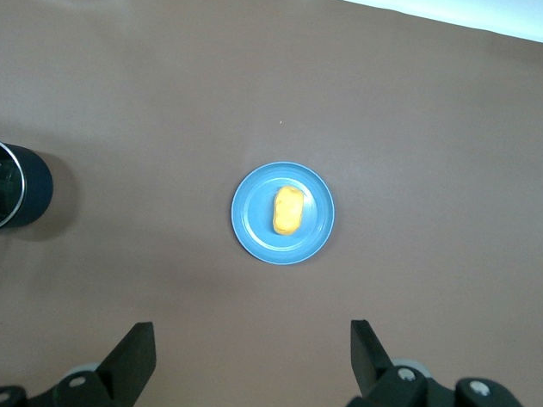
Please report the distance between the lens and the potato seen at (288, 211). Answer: 0.616 m
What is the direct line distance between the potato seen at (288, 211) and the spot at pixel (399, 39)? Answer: 0.405 m
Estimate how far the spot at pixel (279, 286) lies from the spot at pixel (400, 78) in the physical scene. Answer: 0.477 m
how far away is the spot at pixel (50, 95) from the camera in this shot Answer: 0.652 m
